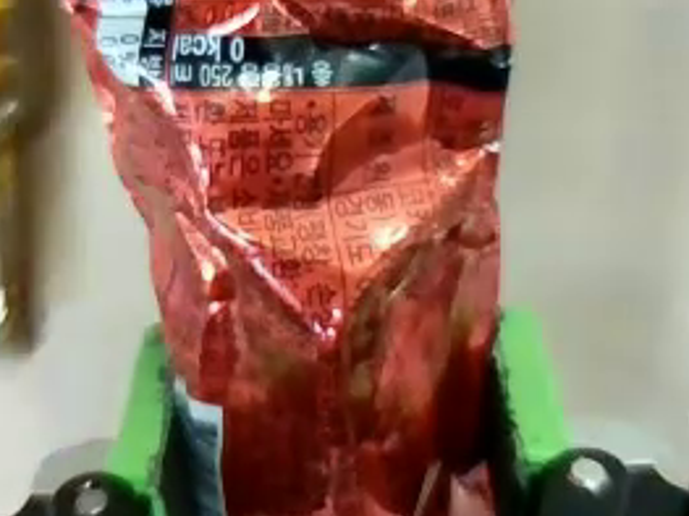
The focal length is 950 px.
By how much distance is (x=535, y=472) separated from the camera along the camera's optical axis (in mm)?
113

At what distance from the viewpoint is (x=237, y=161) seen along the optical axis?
10.2cm

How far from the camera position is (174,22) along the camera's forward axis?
0.314 ft

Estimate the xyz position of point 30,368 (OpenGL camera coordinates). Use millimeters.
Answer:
(-114, -42, -337)

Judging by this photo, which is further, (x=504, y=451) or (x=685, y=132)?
(x=685, y=132)

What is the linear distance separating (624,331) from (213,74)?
0.242 metres

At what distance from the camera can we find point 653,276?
0.986 feet

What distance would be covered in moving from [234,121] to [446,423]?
0.051 metres

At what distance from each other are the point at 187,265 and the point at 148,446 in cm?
2.6

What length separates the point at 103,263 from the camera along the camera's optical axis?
0.314m

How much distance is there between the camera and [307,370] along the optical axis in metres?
0.111

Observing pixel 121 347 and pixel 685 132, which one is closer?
pixel 685 132

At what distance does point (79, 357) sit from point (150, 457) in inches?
8.90

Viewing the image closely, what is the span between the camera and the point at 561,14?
0.264 meters

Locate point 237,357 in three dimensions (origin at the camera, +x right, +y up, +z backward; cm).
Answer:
(-1.3, -1.2, -11.3)

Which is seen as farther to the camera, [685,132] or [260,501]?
[685,132]

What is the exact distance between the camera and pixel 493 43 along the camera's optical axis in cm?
10.5
